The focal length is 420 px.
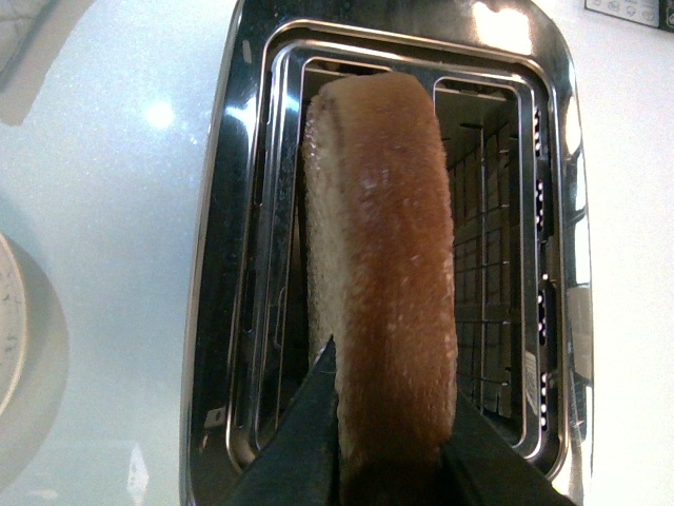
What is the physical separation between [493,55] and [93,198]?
294 millimetres

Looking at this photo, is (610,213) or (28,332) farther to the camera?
(610,213)

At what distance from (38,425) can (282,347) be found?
25.1cm

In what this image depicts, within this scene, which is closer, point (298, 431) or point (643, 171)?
point (298, 431)

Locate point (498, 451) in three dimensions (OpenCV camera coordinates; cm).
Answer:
(2.5, 2.9, 6.3)

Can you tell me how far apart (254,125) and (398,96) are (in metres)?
0.091

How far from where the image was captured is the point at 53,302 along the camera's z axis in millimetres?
302

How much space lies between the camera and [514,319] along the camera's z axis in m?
0.172

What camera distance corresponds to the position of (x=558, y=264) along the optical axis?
0.554ft

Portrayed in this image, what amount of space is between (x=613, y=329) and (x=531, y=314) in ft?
0.928

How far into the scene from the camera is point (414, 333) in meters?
0.064

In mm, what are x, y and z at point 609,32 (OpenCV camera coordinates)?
(288, -239, 440)

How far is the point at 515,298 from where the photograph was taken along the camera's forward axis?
0.173 metres

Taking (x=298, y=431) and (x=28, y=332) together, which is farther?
(x=28, y=332)

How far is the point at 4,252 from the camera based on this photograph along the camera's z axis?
10.94 inches

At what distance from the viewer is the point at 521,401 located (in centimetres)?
16.2

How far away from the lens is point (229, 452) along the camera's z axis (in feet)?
0.442

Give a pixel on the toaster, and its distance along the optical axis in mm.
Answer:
[497,242], 190 mm
